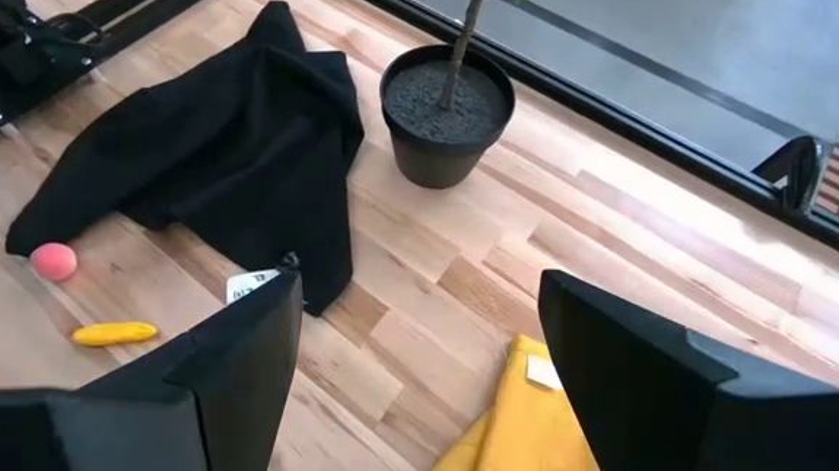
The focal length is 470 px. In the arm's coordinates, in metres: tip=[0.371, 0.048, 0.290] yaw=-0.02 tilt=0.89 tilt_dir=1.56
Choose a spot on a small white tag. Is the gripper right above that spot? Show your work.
Small white tag: pixel (542, 374)
Going straight down, the gripper lands at: (399, 429)
Error right in the image ~ 0.115 m
Error up in the image ~ 0.039 m
Image right, in the arm's axes = (cos(yaw), sin(yaw)) = (cos(-0.02), sin(-0.02)) = (1.000, -0.020)
Image up, in the arm's axes = (-sin(yaw), cos(yaw)) = (0.020, 1.000)
Move = error right * image right + error up * image up = 0.115 * (1.000, -0.020) + 0.039 * (0.020, 1.000) = (0.116, 0.037) m
New position = tip + move = (0.371, 0.048) + (0.116, 0.037) = (0.487, 0.085) m
Length of the move = sqrt(0.116**2 + 0.037**2) = 0.122 m
Lined up (within 0.02 m)? 0.122 >= 0.02, so no
